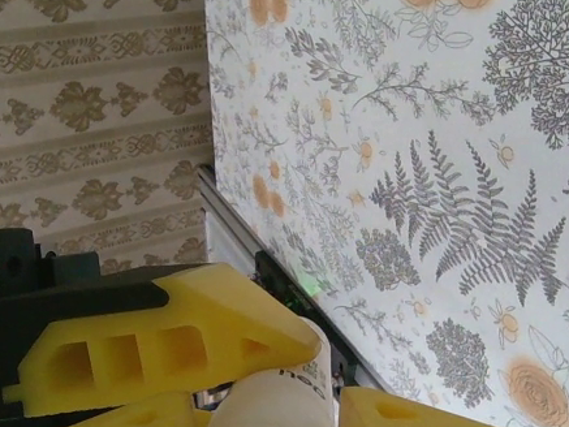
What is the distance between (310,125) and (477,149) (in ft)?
0.60

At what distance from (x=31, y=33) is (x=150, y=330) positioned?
0.60m

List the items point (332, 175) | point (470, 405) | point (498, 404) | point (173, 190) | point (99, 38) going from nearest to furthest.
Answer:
point (498, 404) < point (470, 405) < point (332, 175) < point (99, 38) < point (173, 190)

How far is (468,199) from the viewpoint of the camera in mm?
305

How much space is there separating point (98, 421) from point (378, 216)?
1.091ft

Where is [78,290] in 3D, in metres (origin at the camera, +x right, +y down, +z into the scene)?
(-0.044, 0.016, 0.106)

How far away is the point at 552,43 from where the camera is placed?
23.6 cm

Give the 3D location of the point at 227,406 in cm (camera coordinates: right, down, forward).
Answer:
(-1.0, 3.5, 9.1)

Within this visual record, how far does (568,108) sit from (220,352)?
207mm

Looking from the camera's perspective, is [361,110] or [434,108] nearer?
[434,108]

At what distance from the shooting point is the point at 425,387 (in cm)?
39.2

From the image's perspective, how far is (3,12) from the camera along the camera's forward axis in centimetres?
56.2

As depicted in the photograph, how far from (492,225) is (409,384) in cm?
17.6

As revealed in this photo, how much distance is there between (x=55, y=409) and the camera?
106mm

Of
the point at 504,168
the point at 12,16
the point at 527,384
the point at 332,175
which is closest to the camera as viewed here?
the point at 504,168

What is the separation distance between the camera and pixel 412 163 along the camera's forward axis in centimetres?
34.1

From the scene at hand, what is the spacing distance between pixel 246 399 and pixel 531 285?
0.23 m

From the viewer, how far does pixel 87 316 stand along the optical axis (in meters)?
0.11

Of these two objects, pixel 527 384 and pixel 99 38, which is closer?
pixel 527 384

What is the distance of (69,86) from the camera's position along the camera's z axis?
636 mm

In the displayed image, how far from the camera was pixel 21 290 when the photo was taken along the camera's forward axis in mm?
142

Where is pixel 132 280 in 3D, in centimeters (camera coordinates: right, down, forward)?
(-3.4, 1.5, 11.2)
